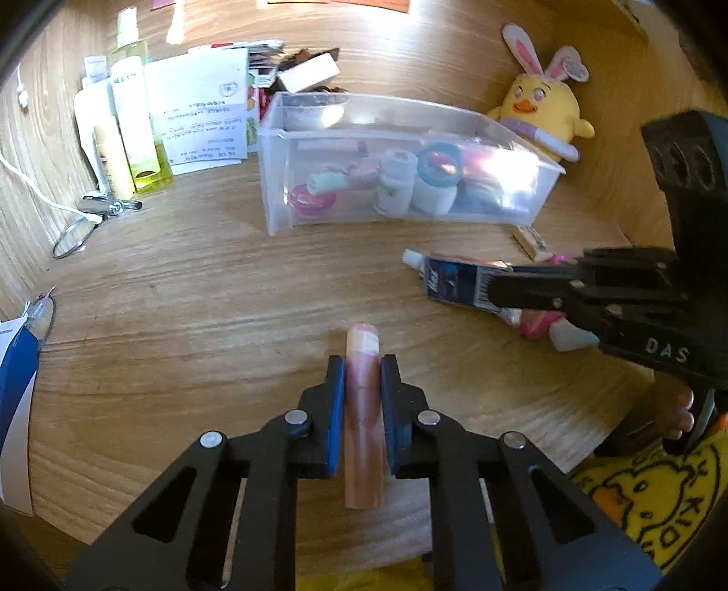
Which is nearest the camera out of pixel (490, 443) and pixel (306, 156)?
pixel (490, 443)
Give me the depth of pixel (133, 264). Round it.
16 centimeters
Please identify which of pixel (524, 257) and pixel (510, 358) is nearest the camera.
pixel (510, 358)
Pixel (174, 328) — depth? Round it.
13 centimeters
what is distance between pixel (133, 264) and pixel (490, 443)
Round it.
24 centimeters
